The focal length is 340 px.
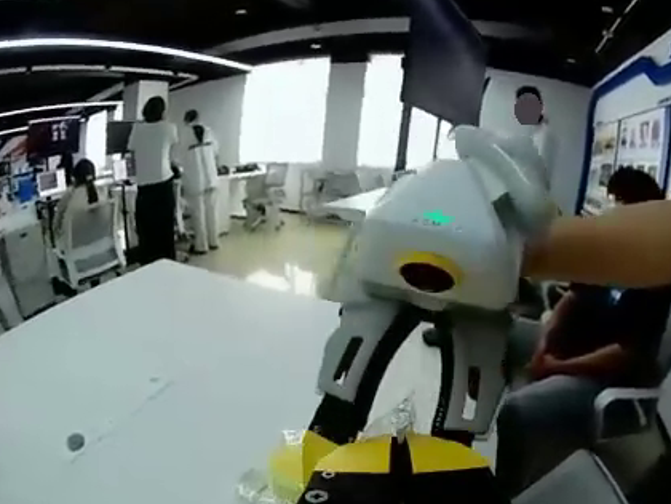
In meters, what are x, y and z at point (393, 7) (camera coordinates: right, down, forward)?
(0.518, -2.867, 3.159)

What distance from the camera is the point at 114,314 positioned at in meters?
0.78

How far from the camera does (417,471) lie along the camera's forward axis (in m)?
0.08

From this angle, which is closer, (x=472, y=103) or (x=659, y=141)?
(x=472, y=103)

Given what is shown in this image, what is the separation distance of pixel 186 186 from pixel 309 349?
322.6cm

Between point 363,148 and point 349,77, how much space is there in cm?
118.4

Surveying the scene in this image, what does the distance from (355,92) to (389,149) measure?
1.08 meters

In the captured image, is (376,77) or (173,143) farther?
(376,77)

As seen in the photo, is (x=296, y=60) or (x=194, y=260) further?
(x=296, y=60)

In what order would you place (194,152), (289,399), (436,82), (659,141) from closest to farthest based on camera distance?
1. (289,399)
2. (436,82)
3. (659,141)
4. (194,152)

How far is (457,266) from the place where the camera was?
4.79 inches

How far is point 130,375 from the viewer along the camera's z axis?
0.56 m

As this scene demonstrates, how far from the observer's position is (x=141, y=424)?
17.55 inches

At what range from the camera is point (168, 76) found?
5581 millimetres

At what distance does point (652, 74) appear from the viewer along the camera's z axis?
148.1 centimetres

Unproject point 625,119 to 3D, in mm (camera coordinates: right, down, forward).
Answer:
(2631, -1360, 2133)

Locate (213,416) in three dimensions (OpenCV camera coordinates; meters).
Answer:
(-0.214, 0.263, 0.490)

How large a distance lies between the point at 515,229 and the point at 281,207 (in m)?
5.21

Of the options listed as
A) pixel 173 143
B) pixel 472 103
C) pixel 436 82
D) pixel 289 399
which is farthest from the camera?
pixel 173 143

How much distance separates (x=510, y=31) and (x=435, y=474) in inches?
166.22

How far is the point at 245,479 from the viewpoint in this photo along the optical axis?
1.234 feet

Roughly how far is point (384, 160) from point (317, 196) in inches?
43.99

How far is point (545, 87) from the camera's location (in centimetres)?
355.0
